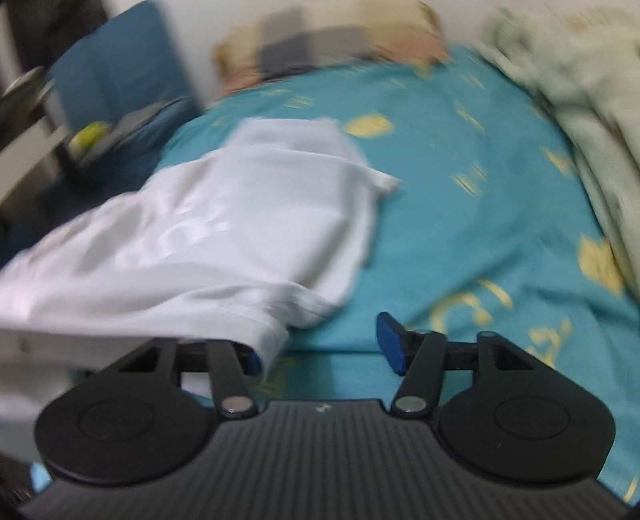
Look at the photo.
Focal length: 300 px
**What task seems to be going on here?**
A piece of white cloth on a bed seems to be being handled, perhaps to fold it or tidy it up.

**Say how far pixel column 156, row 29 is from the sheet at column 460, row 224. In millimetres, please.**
I get 1360 millimetres.

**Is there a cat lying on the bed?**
No, there is no cat.

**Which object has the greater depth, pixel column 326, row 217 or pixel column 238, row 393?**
It would be pixel column 326, row 217.

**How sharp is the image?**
Rather blurry, especially in the background.

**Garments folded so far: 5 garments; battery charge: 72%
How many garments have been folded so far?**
So far, 5 garments have been folded.

